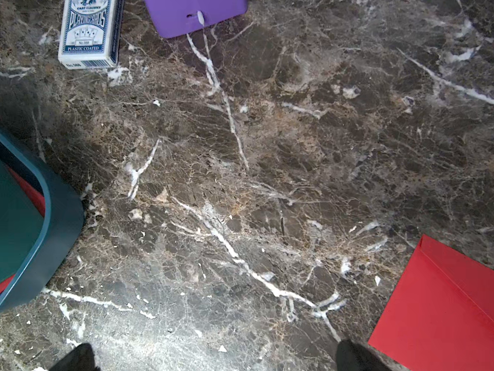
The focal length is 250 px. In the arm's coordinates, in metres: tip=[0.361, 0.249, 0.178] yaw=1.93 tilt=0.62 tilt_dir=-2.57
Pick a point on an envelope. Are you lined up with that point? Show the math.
Envelope: at (465, 326)
Where the gripper would land, going straight down: (240, 289)
Gap right in the image ≈ 0.202 m
Gap up in the image ≈ -0.025 m
Image right, in the arm's axes = (cos(yaw), sin(yaw)) = (cos(1.93), sin(1.93)) = (-0.352, 0.936)
Image up, in the arm's axes = (-sin(yaw), cos(yaw)) = (-0.936, -0.352)
Move = gap right × image right + gap up × image up = 0.202 × (-0.352, 0.936) + (-0.025) × (-0.936, -0.352) = (-0.048, 0.198) m
Goal = tip + move = (0.361, 0.249) + (-0.048, 0.198) = (0.313, 0.447) m
Distance to move = √((-0.048)² + 0.198²) = 0.204 m
Lined up (within 0.02 m)? 0.204 ≥ 0.02, so no
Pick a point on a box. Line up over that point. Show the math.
Box: at (88, 44)
Where the gripper would land, going straight down: (240, 289)
Gap right in the image ≈ -0.171 m
Gap up in the image ≈ 0.255 m
Image right, in the arm's axes = (cos(yaw), sin(yaw)) = (cos(1.93), sin(1.93)) = (-0.352, 0.936)
Image up, in the arm's axes = (-sin(yaw), cos(yaw)) = (-0.936, -0.352)
Move = gap right × image right + gap up × image up = -0.171 × (-0.352, 0.936) + 0.255 × (-0.936, -0.352) = (-0.178, -0.250) m
Goal = tip + move = (0.361, 0.249) + (-0.178, -0.250) = (0.183, -0.001) m
Distance to move = √((-0.178)² + (-0.250)²) = 0.307 m
Lined up before moving (within 0.02 m)? 0.307 ≥ 0.02, so no
